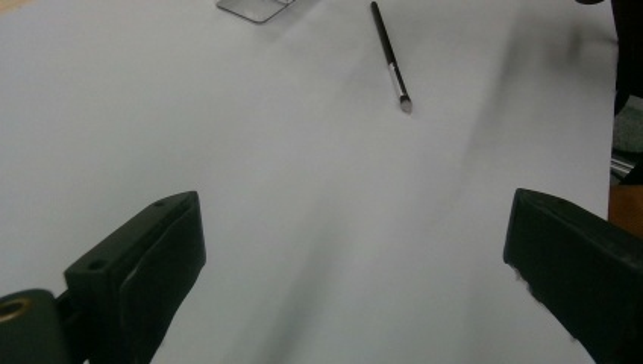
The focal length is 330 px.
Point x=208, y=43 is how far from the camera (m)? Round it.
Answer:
Approximately 0.29 m.
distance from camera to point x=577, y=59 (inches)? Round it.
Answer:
I'd estimate 12 in.
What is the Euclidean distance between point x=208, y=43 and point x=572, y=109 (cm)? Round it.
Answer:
Roughly 31 cm in a straight line.
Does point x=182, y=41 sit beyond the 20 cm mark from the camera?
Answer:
yep
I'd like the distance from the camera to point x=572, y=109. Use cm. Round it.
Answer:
27 cm.
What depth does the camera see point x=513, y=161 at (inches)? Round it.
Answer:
Roughly 9 in.
